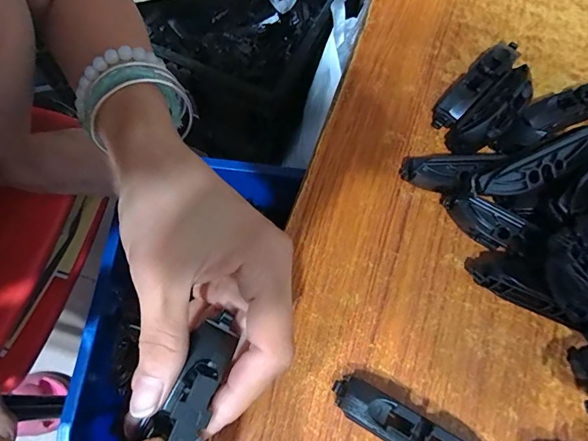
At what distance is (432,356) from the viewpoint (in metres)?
0.21

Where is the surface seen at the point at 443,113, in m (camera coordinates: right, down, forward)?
(0.094, -0.069, 0.263)

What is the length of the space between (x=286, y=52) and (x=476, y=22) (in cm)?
48.5

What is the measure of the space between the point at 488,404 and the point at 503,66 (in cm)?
20.4

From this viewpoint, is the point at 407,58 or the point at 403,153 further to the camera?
the point at 407,58

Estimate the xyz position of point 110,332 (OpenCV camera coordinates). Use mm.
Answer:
(-252, 154, 521)

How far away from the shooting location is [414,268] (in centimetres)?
23.0

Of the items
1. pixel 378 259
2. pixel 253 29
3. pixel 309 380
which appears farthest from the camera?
pixel 253 29

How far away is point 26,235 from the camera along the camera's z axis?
411mm

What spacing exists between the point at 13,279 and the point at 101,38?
11.27 inches

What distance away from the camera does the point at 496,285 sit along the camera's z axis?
219 millimetres

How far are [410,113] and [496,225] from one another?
0.296ft

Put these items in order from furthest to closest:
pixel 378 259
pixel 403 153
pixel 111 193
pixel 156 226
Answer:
pixel 111 193
pixel 403 153
pixel 378 259
pixel 156 226

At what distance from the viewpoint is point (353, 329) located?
214mm

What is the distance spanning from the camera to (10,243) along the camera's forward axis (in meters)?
0.40

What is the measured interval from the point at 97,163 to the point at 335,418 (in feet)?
1.21

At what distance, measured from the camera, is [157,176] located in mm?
152

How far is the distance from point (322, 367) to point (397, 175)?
0.12 m

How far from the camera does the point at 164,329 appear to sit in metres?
0.14

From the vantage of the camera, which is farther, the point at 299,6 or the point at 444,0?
the point at 299,6

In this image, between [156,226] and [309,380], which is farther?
[309,380]

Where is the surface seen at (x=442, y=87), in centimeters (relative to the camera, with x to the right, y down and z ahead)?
(9.9, -9.0, 27.7)

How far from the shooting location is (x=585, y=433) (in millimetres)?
208
